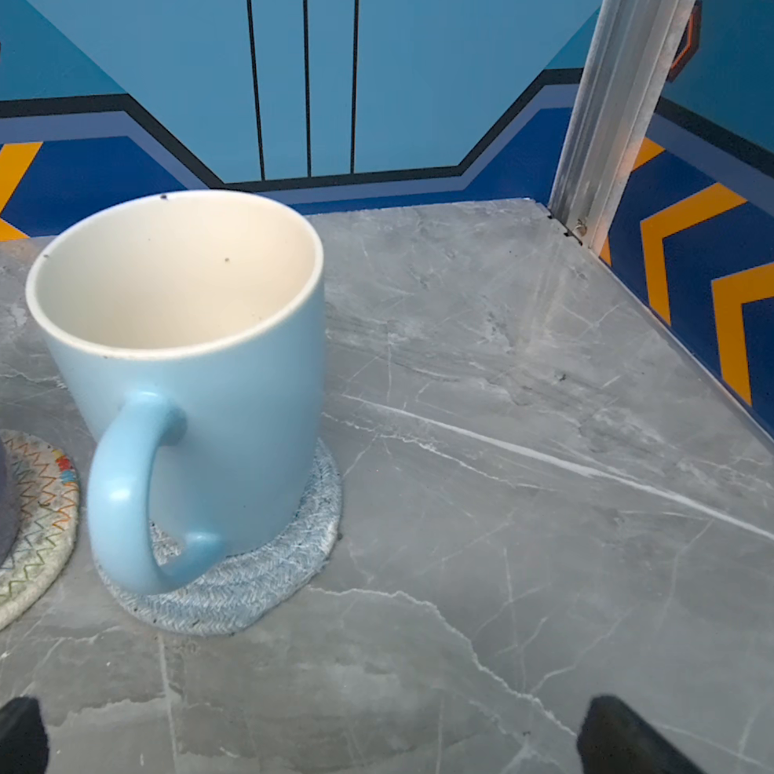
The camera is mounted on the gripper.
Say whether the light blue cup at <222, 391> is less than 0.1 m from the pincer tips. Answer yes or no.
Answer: Yes.
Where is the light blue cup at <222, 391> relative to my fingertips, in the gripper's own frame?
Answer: 0.023 m to the left / 0.034 m up / 0.060 m forward.
